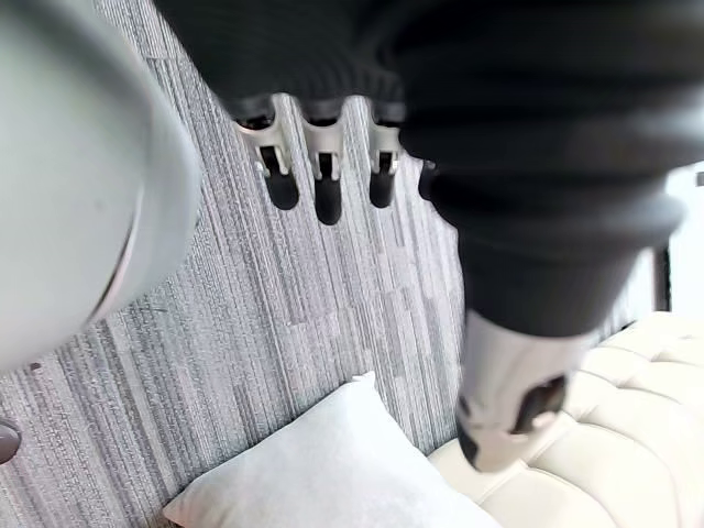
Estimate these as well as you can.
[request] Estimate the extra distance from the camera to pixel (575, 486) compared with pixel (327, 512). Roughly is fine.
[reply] 0.16 metres
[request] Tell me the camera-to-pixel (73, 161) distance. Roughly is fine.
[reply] 0.11 metres
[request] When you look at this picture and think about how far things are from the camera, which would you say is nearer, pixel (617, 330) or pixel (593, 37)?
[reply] pixel (593, 37)
